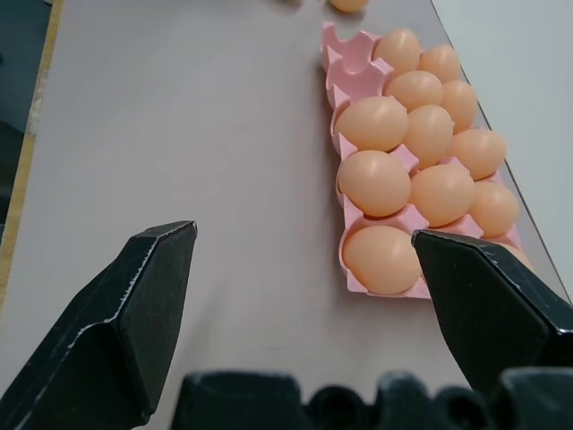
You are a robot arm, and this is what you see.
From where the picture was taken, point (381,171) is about 8.3 in away.
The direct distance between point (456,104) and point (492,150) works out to 1.9 in.
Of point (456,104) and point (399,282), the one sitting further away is point (456,104).
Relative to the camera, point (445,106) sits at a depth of 11.0 in.
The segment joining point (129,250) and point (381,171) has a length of 6.7 in.
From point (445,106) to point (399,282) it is 6.5 in.
